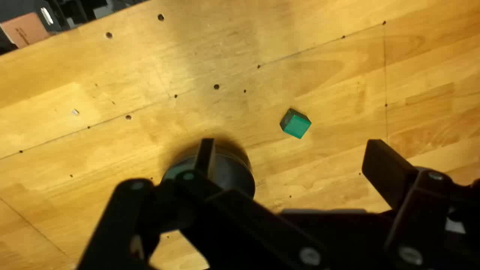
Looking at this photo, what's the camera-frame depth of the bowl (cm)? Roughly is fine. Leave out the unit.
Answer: 50
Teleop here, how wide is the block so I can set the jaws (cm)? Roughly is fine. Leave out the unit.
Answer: 5
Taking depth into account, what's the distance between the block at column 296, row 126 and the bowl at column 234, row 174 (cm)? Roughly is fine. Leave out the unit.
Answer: 15
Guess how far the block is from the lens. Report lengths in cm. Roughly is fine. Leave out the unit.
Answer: 51
